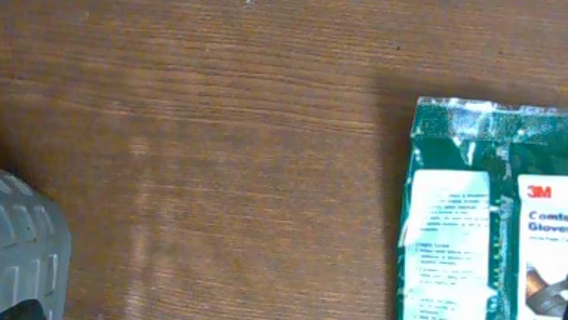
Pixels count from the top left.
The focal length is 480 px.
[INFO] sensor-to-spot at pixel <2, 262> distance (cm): 20.9
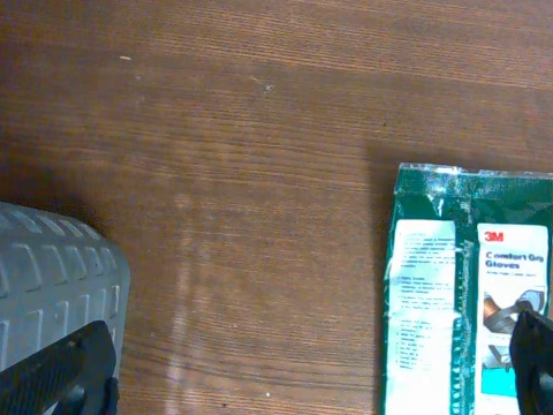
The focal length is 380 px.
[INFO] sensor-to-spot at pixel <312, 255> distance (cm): 31.1
